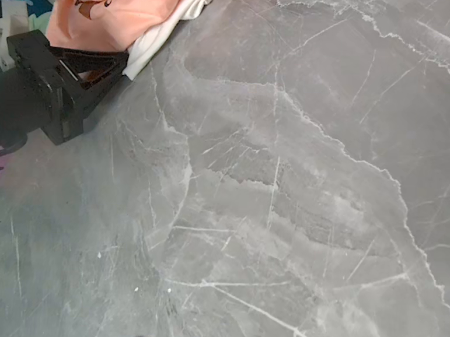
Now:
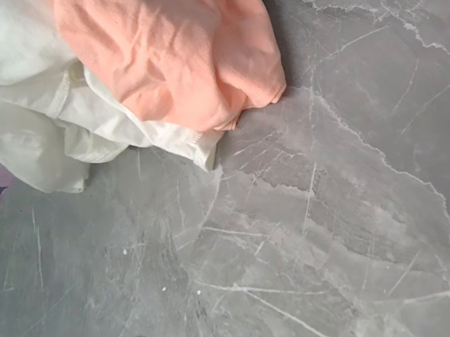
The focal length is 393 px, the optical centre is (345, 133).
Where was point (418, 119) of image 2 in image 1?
[375, 108]
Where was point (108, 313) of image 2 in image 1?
[84, 316]
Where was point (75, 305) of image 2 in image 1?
[52, 310]
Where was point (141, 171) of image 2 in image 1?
[115, 174]
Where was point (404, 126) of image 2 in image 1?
[362, 116]
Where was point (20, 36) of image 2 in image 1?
moved
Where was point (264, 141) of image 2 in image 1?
[231, 139]
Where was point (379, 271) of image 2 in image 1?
[338, 259]
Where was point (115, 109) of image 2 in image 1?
moved
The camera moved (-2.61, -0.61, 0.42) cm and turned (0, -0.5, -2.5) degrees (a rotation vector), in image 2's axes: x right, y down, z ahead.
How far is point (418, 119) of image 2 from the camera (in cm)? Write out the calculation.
Same point in image 1: (375, 108)
Lens distortion: small
Without the rotation = (375, 108) rotated by (0, 0.5, 2.5) degrees = (380, 109)
Parallax in x = 380 − 418 = -38 px
Pixels from centre = 380 − 345 = 35 px
Depth = (focal length × move right − pixels from centre × move ahead) ÷ parallax = (393 × (-2.61) − 35 × 0.42) ÷ (-38) = (-1025.73 − 14.7) ÷ (-38) = -1040.43 ÷ (-38) = 27.4 cm
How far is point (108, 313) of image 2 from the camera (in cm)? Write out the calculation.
Same point in image 1: (84, 316)
Lens distortion: small, but non-square pixels can throw off triangulation
Depth by eye ≈ 33.2 cm
